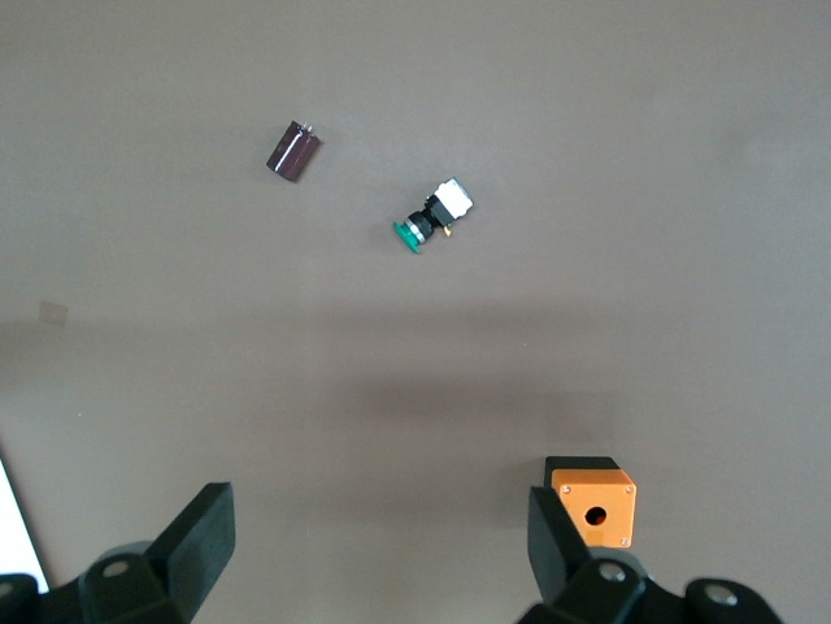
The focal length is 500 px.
Question: Whats the length of the dark cylinder at (x=292, y=152)
Use millimeters.
Answer: Approximately 54 millimeters.

Question: What's the grasp width for the dark cylinder at (x=292, y=152), in millimeters?
Answer: It's about 34 millimeters across.

Question: Tell me the distance between the green-capped button at (x=429, y=221) and the orange box at (x=592, y=506). Use millimeters.
Answer: It comes to 332 millimeters.

